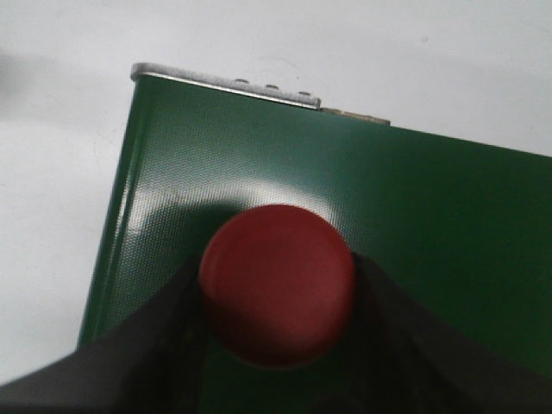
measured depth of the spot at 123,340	0.071m.
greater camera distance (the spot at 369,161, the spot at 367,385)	The spot at 369,161.
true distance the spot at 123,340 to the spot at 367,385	0.051m.
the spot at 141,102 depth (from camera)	0.177m.
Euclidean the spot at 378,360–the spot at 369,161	0.113m.
